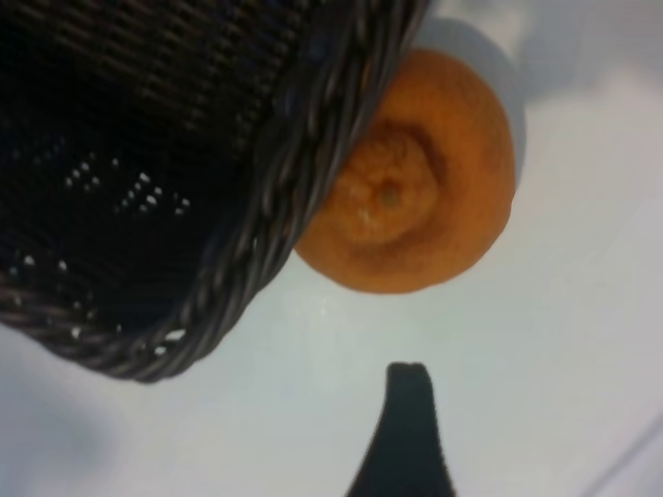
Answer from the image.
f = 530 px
Depth to the spot at (311, 417), please. [metres] 0.266 m.
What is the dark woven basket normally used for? Holding or storing items
The orange at (414, 176) — depth? [metres] 0.185 m.
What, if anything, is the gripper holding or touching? Nothing
the spot at (95, 335) or the spot at (600, 220) nearer to camera The spot at (95, 335).
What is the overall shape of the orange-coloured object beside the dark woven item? It is rounded, with a raised bump near its middle.
What's the depth to the spot at (622, 380)? [metres] 0.239 m.
